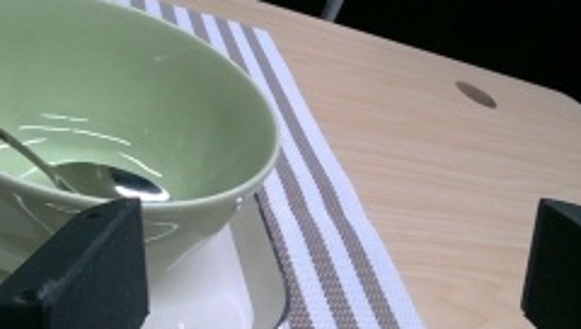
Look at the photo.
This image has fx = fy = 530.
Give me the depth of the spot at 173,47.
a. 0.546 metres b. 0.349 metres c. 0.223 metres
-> c. 0.223 metres
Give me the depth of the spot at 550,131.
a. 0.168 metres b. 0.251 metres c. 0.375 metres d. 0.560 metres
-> d. 0.560 metres
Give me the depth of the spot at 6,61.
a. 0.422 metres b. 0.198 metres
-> b. 0.198 metres
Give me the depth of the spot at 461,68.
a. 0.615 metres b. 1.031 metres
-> a. 0.615 metres
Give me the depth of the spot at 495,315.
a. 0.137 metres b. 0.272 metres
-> b. 0.272 metres
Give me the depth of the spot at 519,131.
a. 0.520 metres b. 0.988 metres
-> a. 0.520 metres
